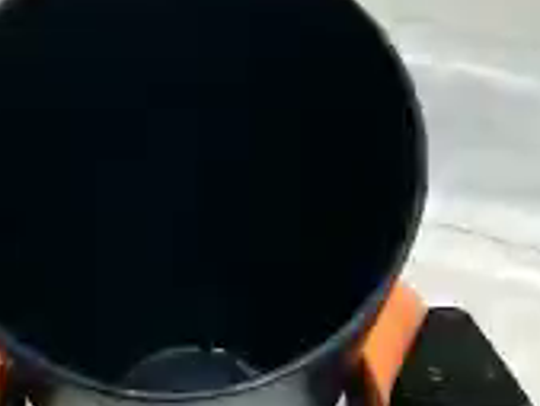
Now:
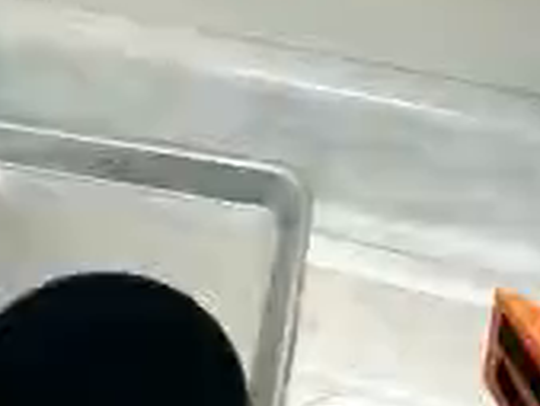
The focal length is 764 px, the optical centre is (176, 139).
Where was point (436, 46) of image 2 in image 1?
[520, 8]
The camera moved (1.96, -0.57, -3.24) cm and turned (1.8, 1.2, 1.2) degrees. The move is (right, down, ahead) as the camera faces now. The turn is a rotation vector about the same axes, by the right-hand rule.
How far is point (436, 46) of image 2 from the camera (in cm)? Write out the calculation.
Match in image 1: (520, 8)
Lens distortion: small
With the camera's turn undone = (520, 8) rotated by (-1.8, -1.2, -1.2) degrees = (497, 27)
Disparity in x = 497 - 436 = 61 px
Pixels from centre = 497 - 176 = 321 px
Depth = (focal length * move right - pixels from centre * move ahead) / disparity = (764 * 1.96 - 321 * (-3.24)) / 61 = (1497.44 - (-1040.04)) / 61 = 2537.48 / 61 = 41.6 cm
